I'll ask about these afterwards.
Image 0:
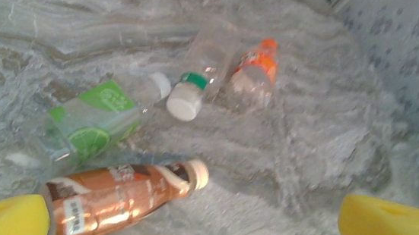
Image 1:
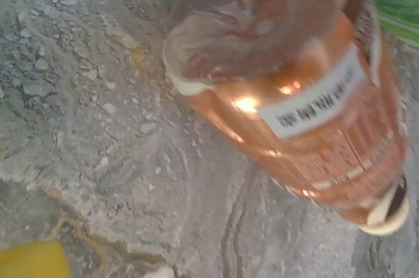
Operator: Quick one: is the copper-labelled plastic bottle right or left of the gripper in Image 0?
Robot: left
